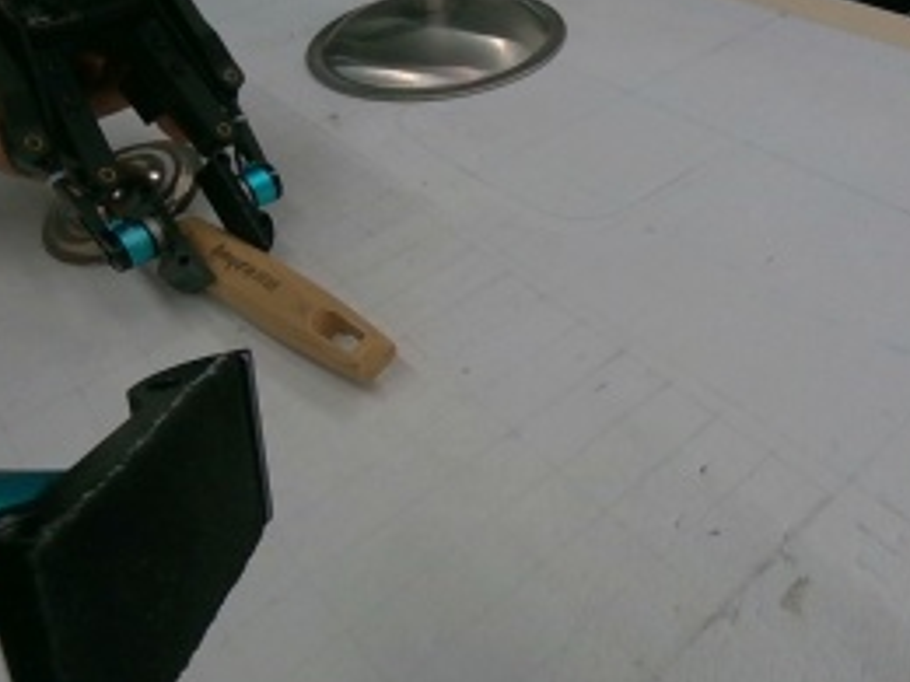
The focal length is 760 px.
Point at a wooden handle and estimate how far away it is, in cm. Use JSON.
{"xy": [260, 288], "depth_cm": 26.2}
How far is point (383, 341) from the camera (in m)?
0.248
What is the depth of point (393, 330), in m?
0.266
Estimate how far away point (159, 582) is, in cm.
6.9
